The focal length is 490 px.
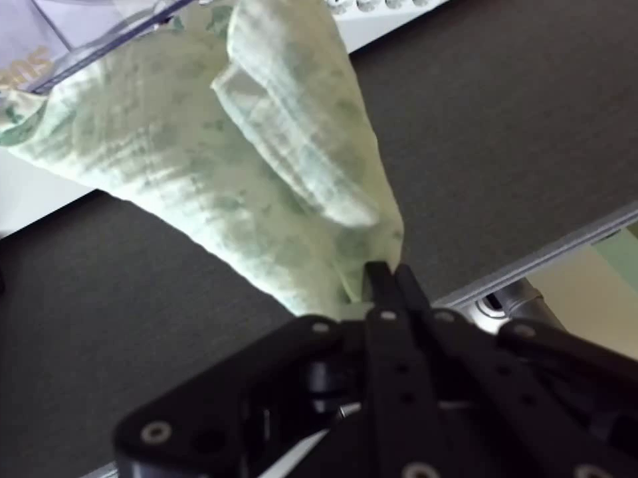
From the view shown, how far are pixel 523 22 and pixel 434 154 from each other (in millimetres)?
251

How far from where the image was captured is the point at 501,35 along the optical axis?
0.71m

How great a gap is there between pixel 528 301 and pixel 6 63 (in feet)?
2.42

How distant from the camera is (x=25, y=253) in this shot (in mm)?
734

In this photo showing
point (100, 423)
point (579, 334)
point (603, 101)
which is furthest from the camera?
point (579, 334)

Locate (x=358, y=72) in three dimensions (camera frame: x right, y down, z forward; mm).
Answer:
(59, -252, 741)

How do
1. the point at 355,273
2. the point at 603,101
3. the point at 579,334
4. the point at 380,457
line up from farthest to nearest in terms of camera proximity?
the point at 579,334, the point at 603,101, the point at 355,273, the point at 380,457

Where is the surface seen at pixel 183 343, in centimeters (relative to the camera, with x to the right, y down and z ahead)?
(-17.0, 13.1, 60.3)

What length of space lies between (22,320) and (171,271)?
22.8 cm

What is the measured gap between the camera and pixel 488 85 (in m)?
0.68

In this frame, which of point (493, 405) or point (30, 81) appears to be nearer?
point (493, 405)

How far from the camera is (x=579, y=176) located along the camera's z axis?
1.932 ft

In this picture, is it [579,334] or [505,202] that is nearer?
[505,202]

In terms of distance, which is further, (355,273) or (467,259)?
(467,259)

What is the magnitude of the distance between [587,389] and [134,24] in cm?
61.9

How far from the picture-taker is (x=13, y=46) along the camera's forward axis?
544 mm

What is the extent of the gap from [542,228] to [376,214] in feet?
1.54

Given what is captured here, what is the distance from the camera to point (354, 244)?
173 mm

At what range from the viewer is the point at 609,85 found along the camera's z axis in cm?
63.2

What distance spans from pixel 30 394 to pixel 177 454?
64.8 centimetres

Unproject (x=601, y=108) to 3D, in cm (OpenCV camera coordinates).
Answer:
(35.1, -16.3, 62.1)

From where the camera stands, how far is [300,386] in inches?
4.73

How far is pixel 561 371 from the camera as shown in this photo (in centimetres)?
11.2
